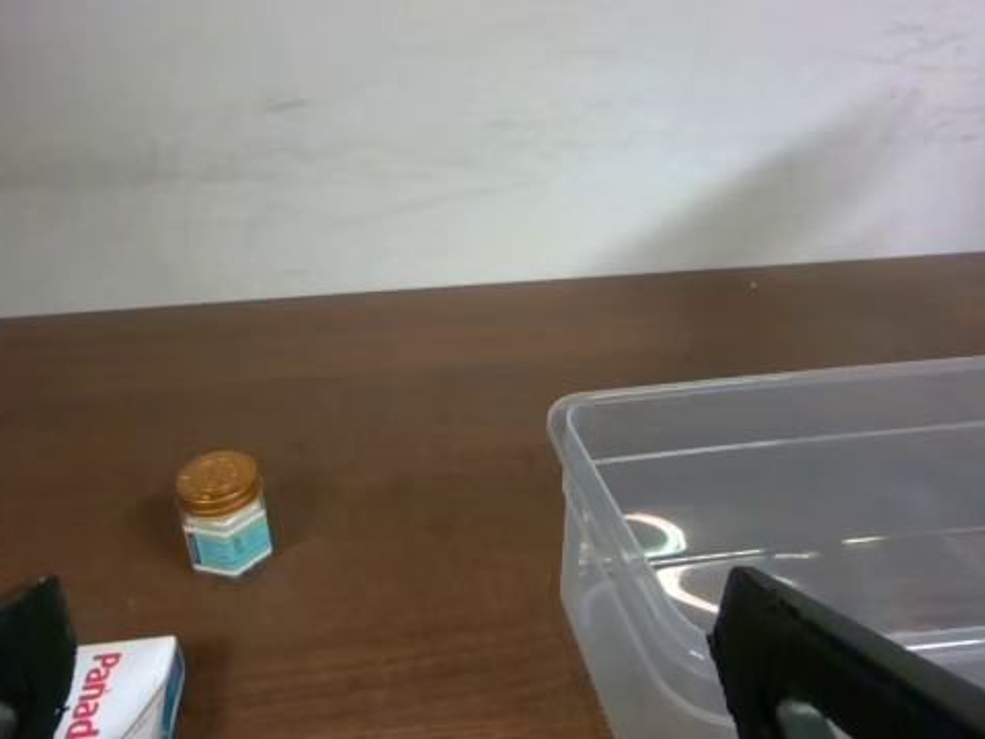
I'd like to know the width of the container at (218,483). Approximately 3.7 centimetres
